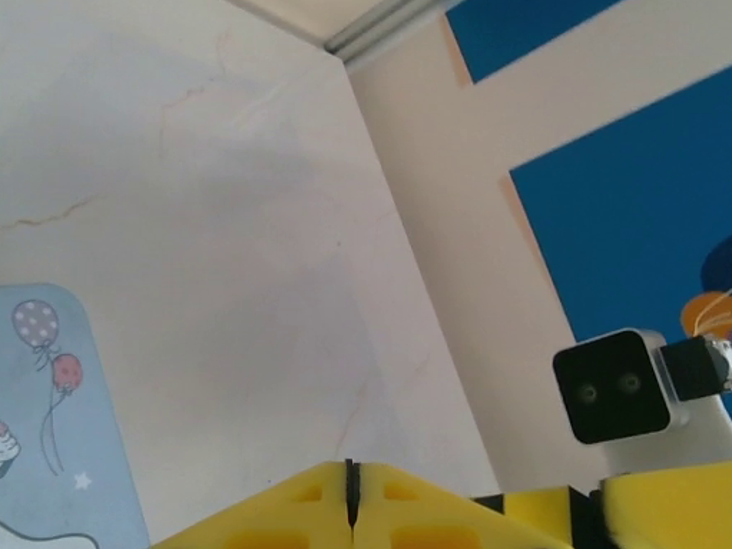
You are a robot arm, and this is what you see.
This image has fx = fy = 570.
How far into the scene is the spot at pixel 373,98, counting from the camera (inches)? 29 inches
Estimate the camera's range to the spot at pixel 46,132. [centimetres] 31 centimetres
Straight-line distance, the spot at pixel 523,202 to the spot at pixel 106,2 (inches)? 18 inches
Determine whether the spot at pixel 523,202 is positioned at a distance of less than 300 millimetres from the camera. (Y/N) N
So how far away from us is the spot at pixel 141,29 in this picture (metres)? 0.41 metres
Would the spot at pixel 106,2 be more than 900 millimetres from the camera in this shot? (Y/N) N
